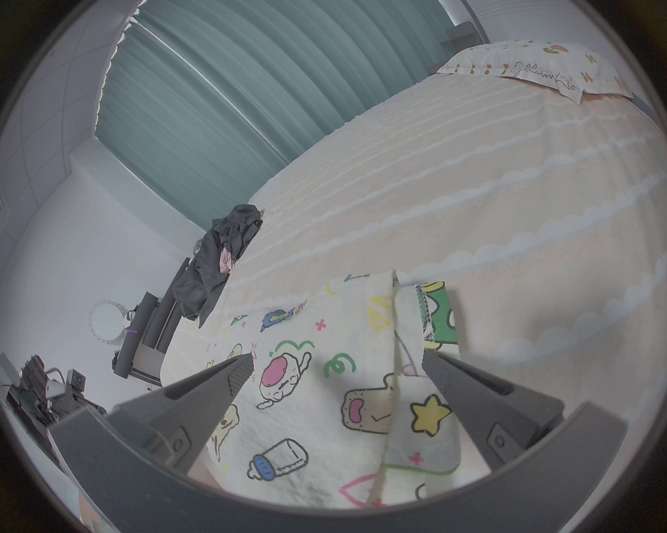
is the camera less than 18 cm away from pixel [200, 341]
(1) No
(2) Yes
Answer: 1
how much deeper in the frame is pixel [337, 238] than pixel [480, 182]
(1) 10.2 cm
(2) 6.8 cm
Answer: 1
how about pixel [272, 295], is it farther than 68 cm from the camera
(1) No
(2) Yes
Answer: 1
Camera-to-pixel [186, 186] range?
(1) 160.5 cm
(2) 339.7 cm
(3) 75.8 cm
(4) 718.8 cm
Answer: 1
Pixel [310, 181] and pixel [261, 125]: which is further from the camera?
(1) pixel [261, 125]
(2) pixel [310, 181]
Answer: 1
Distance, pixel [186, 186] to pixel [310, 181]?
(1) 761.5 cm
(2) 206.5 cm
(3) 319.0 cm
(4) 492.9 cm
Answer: 2
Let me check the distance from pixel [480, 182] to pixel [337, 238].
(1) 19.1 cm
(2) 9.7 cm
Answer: 1
